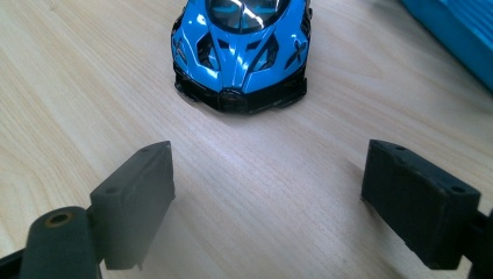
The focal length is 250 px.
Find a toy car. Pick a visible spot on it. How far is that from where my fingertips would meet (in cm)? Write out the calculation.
Where the fingertips would meet: pixel (266, 153), depth ≈ 11.2 cm
Toy car: pixel (240, 38), depth ≈ 11.3 cm
Ahead = object depth - fingertip depth = 11.3 - 11.2 = 0.1 cm
Right of the fingertips ≈ -1.2 cm
Down from the fingertips ≈ -5.1 cm
Total distance = sqrt(ahead^2 + right^2 + down^2) = sqrt(0.1^2 + (-1.2)^2 + (-5.1)^2) = 5.2 cm
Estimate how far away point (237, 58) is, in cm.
11.2
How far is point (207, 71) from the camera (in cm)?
11.5
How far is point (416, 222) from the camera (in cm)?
6.5
